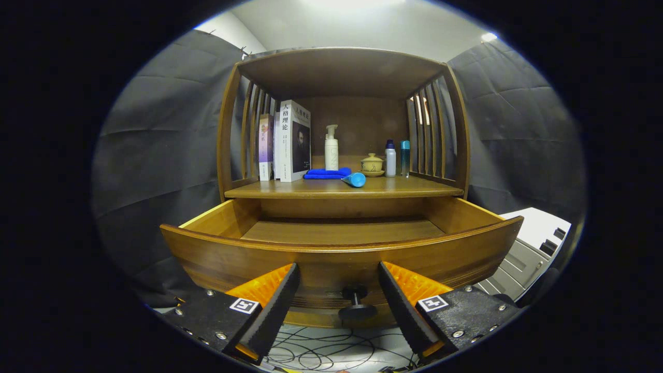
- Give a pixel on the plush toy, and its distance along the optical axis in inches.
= Can't see any plush toy.
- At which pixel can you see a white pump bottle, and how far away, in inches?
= (x=331, y=147), 20.4 inches
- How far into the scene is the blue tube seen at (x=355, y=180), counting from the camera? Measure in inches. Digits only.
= 13.4
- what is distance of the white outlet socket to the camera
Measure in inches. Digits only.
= No white outlet socket in view.
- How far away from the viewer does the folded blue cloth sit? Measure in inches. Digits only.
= 19.6
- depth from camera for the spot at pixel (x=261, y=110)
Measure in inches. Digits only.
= 17.1
